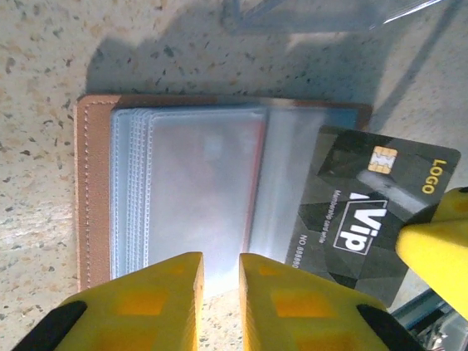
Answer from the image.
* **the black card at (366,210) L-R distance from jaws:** 6.4cm to the right
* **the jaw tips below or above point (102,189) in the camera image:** below
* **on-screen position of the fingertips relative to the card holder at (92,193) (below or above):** below
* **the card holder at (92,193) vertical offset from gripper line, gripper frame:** 0.3cm up
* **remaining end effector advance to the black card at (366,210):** 4.9cm
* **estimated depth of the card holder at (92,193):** 12.2cm
